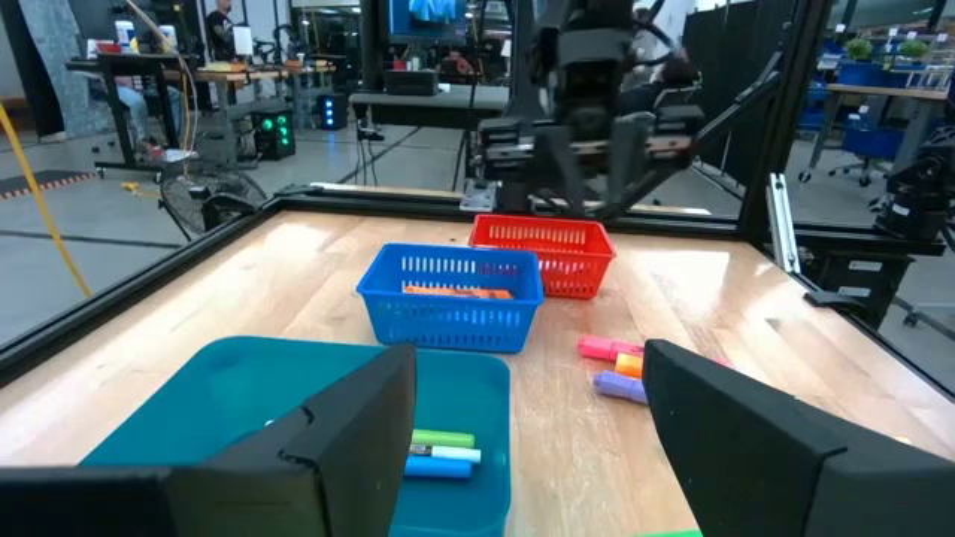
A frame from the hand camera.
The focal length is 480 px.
Input: Imagine arms parked at each side of the frame. Which arm, left or right, would need to stretch less to reach the teal bin seen at (x=249, y=378)?
Output: left
Input: Suppose the orange marker seen at (x=628, y=367) stays put and the blue marker seen at (x=423, y=467) is blown away from it. Would the blue marker seen at (x=423, y=467) drift to the right in the photo?
Output: no
Input: If this photo were printed and then turned round through a full circle, which side would the orange marker seen at (x=628, y=367) be on, right or left?
Output: right
Input: In a swap of the neon-pink plastic marker seen at (x=599, y=348) and the blue marker seen at (x=423, y=467), is the neon-pink plastic marker seen at (x=599, y=348)'s trip across the image toward the right or left?
Output: left
Input: Suppose a sound pulse were emitted from the camera. Which would it hit sooner, the blue marker seen at (x=423, y=467) or the neon-pink plastic marker seen at (x=599, y=348)?
Output: the blue marker
